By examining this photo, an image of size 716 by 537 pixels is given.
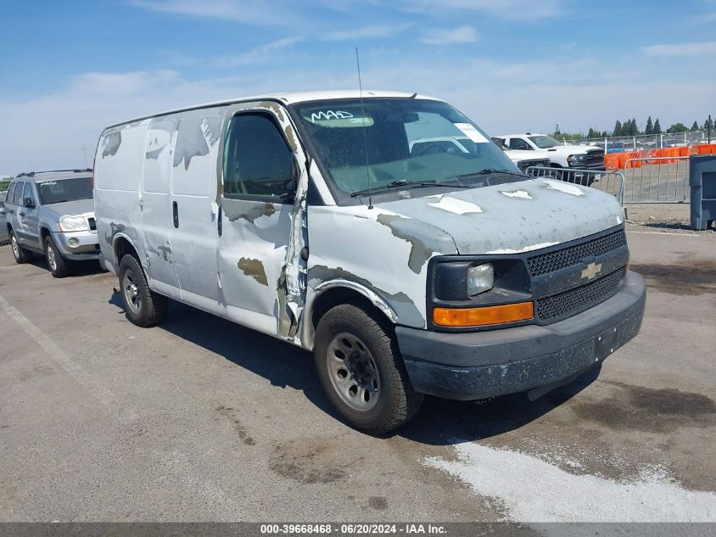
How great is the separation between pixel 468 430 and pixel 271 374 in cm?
189

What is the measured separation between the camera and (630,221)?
1239cm

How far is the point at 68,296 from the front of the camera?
30.9 ft

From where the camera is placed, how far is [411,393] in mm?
3764

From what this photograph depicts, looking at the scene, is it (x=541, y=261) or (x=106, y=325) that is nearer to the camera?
(x=541, y=261)

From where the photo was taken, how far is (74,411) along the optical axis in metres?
4.89

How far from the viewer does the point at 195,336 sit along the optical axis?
6.70m

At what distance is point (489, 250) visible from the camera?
11.2ft

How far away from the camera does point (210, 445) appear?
4183 millimetres

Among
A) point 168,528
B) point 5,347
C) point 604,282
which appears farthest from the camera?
point 5,347

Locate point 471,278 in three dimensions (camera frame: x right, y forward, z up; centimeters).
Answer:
(60, 342, -5)

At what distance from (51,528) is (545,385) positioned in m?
2.75

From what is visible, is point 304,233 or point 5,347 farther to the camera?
point 5,347

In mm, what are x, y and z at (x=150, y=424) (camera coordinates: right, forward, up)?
(-1467, 4558, -1104)

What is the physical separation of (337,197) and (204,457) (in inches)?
71.8

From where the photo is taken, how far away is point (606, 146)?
35477mm

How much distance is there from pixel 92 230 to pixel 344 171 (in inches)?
318

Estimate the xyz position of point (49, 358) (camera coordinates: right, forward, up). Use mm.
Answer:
(-3019, 6311, -880)

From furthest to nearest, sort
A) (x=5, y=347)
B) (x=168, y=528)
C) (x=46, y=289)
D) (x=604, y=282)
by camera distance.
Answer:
(x=46, y=289) > (x=5, y=347) > (x=604, y=282) > (x=168, y=528)

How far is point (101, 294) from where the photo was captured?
935cm

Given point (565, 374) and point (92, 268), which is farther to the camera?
point (92, 268)

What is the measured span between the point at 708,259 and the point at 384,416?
6.76 m

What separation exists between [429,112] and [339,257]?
5.82 ft
